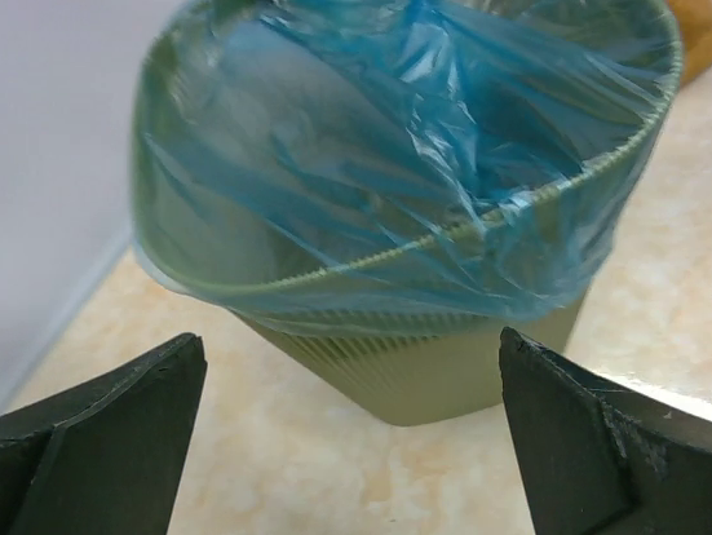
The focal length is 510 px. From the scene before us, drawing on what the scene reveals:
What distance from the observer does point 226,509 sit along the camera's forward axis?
450 millimetres

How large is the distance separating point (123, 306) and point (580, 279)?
0.56 meters

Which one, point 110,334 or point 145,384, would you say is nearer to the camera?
point 145,384

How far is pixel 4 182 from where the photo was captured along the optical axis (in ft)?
1.88

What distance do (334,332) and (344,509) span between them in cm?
25.8

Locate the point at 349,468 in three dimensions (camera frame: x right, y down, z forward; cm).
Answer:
(-0.6, 17.7, 44.0)

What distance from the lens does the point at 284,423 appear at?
481 millimetres

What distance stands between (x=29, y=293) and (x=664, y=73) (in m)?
0.69

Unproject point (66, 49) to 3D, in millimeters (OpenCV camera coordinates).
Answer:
(-349, -262, 600)

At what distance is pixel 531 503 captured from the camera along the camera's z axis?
120 mm

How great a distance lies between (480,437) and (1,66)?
62.6cm

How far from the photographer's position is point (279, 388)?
50.4 centimetres

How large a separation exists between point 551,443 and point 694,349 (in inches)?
15.13

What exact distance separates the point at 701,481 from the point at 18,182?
27.53 inches

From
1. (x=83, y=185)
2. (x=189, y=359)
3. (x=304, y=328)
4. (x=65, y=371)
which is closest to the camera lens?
(x=189, y=359)

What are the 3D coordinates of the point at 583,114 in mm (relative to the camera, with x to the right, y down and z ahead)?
(111, -74, 249)

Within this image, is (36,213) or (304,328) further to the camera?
(36,213)

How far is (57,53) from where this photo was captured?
59.3 cm

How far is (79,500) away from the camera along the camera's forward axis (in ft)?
0.26

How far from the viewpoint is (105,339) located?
0.61 meters

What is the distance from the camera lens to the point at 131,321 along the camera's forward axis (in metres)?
0.61

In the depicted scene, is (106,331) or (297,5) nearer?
(297,5)

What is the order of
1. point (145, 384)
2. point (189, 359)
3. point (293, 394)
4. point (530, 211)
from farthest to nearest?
1. point (293, 394)
2. point (530, 211)
3. point (189, 359)
4. point (145, 384)
